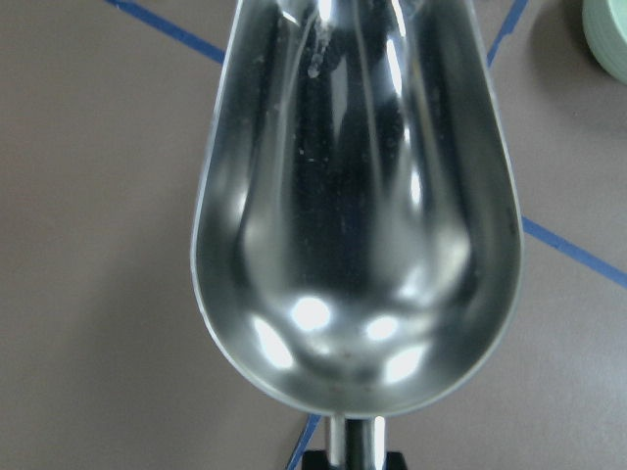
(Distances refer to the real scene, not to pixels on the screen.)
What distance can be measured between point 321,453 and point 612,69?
1.192 feet

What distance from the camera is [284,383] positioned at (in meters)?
0.125

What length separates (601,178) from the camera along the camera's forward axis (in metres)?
0.361

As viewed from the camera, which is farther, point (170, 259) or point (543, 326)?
point (543, 326)

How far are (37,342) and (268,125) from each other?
0.835ft

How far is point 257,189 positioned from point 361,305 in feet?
0.163

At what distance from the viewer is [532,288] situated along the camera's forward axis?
0.348 meters

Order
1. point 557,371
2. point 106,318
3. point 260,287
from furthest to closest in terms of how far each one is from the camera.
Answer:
point 557,371 → point 106,318 → point 260,287

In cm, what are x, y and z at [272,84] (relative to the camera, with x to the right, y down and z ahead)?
(-1.4, -4.8, 14.7)

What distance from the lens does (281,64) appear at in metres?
0.148

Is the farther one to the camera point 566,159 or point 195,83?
point 566,159

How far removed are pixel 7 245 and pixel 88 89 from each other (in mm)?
120

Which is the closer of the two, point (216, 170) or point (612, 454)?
point (216, 170)

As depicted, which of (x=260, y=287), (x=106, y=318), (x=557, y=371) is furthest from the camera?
(x=557, y=371)

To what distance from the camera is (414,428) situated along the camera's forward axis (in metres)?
0.329

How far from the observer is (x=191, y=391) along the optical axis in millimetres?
313

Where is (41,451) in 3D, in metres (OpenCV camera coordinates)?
(-0.181, 0.145, 0.298)

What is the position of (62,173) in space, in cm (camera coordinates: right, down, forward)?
(-17.4, -4.1, 31.2)

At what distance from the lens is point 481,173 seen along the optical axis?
0.154m

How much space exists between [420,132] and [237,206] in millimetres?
71

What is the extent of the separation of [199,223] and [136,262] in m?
0.190

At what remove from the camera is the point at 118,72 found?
0.322 m

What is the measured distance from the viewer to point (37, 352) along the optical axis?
30.2cm
